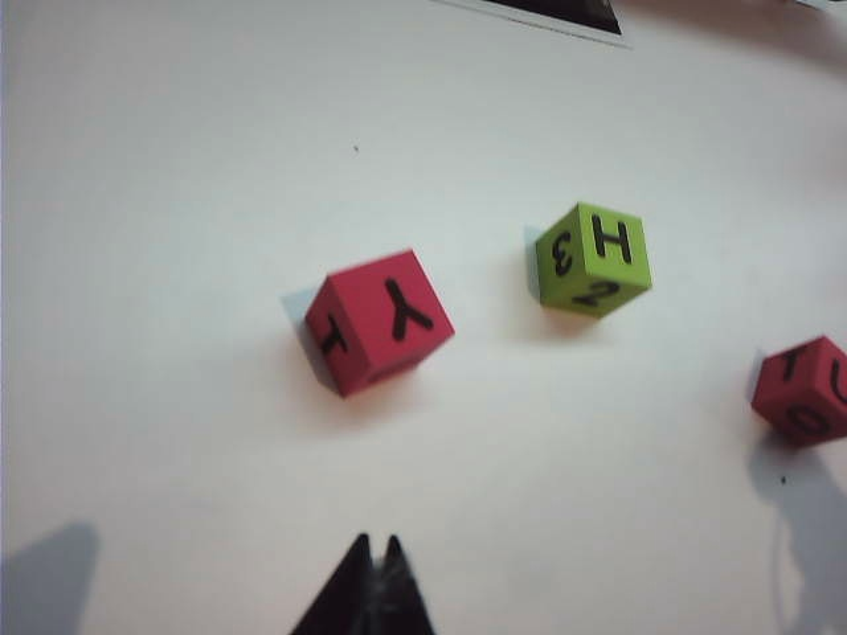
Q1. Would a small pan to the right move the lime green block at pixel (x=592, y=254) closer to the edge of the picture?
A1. no

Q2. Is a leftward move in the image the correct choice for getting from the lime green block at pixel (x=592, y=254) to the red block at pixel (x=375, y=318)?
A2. yes

